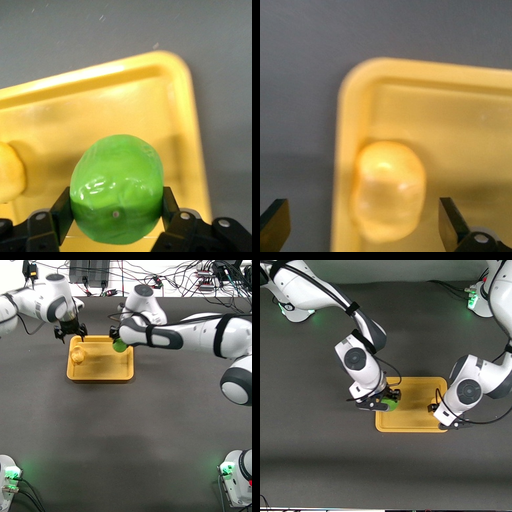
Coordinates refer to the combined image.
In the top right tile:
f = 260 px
To pick up the potato at <389, 198>, how wide is it across?
6.3 cm
Can you tell how far the tray at <484, 122> is from the camera?
22.7 cm
How far does the potato at <389, 198> lie from the point of view of this shot?
20.5 cm
